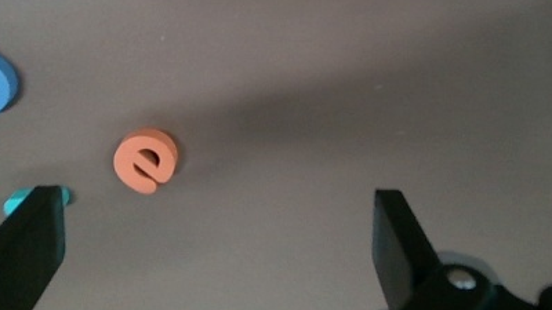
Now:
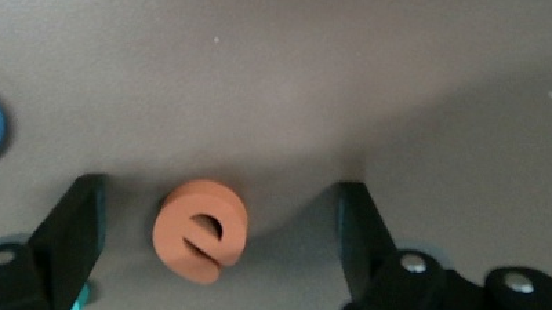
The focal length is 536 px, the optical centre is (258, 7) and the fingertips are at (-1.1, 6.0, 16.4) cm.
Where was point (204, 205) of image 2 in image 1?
[148, 144]
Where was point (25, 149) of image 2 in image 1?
[33, 100]
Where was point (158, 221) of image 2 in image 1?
[117, 151]
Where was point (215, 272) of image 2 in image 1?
[154, 186]
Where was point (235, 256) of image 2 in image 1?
[167, 177]
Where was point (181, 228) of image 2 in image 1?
[132, 157]
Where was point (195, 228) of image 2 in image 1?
[141, 157]
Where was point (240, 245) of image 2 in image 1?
[171, 170]
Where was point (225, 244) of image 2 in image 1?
[161, 169]
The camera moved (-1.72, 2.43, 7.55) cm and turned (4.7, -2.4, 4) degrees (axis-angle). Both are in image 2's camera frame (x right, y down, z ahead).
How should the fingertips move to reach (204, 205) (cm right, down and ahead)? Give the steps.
Match in image 1: (148, 144)
Lens distortion: small
With the camera's turn undone = (148, 144) rotated by (-4.7, 2.4, -4) degrees = (180, 197)
Disparity in x = 180 - 204 = -24 px
Pixels from centre = 180 - 258 = -78 px
Depth = (focal length * move right - pixels from centre * move ahead) / disparity = (536 * (-1.72) - (-78) * 7.55) / (-24) = (-921.92 - (-588.9)) / (-24) = -333.02 / (-24) = 13.9 cm
Right of the camera = (x - centre x) * depth / focal length = (204 - 258) * 13.9 / 536 = -1.4 cm
Down from the camera = (y - centre y) * depth / focal length = (205 - 7) * 13.9 / 536 = 5.1 cm
From the fingertips = (right, down, depth) - fingertips = (-1.4, 5.1, 13.9) - (-1.1, 6.0, 16.4) = (-0.3, -0.9, -2.5) cm
Would the fingertips close on that exact spot? maybe
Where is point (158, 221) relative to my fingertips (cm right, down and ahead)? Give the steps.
Match in image 1: (117, 151)
Lens distortion: small
With the camera's turn undone = (117, 151) rotated by (-4.7, 2.4, -4) degrees = (149, 207)
Disparity in y = 207 - 221 = -14 px
Pixels from centre = 207 - 7 = 200 px
Depth = (focal length * move down - pixels from centre * move ahead) / disparity = (536 * 2.43 - 200 * 7.55) / (-14) = (1302.48 - 1510) / (-14) = -207.52 / (-14) = 14.8 cm
Right of the camera = (x - centre x) * depth / focal length = (158 - 258) * 14.8 / 536 = -2.8 cm
Down from the camera = (y - centre y) * depth / focal length = (221 - 7) * 14.8 / 536 = 5.9 cm
From the fingertips = (right, down, depth) - fingertips = (-2.8, 5.9, 14.8) - (-1.1, 6.0, 16.4) = (-1.7, -0.1, -1.6) cm
Would the fingertips close on that exact spot? yes
